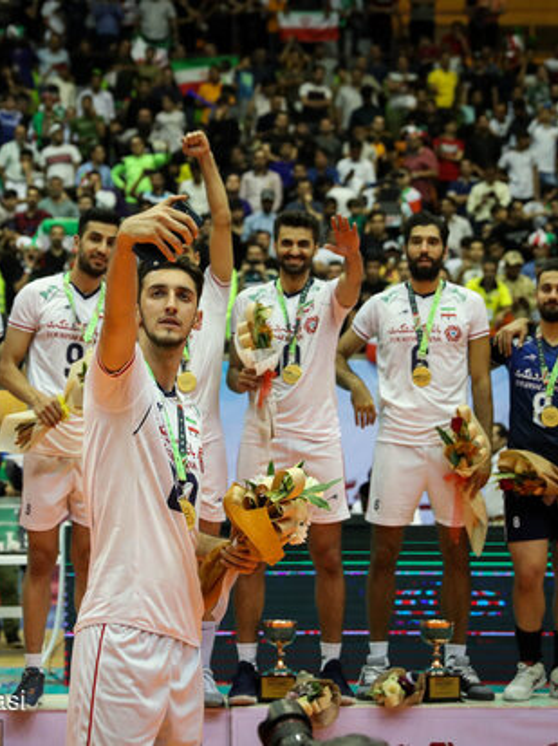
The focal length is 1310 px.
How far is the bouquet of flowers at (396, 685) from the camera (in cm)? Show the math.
Opposite edges: (369, 690), (423, 690)
Real size ≈ 30.3 cm
Size in the image = 423 - 369 = 54 px
Distance = focal length × real size / size in the image = 1310 × 30.3 / 54 = 735.1 cm
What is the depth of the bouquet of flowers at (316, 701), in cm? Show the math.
Opposite edges: (290, 690), (336, 718)
Real size ≈ 29.2 cm
Size in the image = √((336 - 290)² + (718 - 690)²) = 54 px
Distance = focal length × real size / size in the image = 1310 × 29.2 / 54 = 708.4 cm
